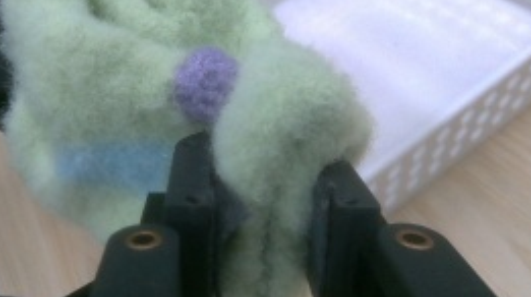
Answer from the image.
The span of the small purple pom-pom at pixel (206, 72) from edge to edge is 1.0 cm.
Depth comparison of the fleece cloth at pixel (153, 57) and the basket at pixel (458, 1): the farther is the basket.
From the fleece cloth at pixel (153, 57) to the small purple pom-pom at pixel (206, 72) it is 1.1 cm.
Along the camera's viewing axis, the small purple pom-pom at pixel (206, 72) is 8.1 cm out.
